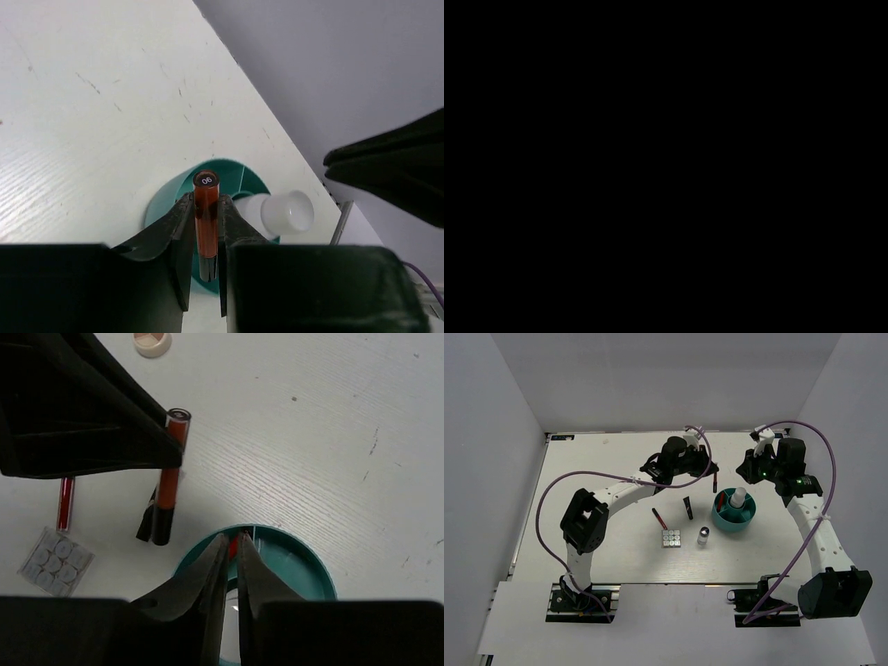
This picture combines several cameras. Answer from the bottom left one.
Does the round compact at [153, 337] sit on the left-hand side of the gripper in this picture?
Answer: yes
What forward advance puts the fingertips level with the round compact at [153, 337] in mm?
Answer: 362
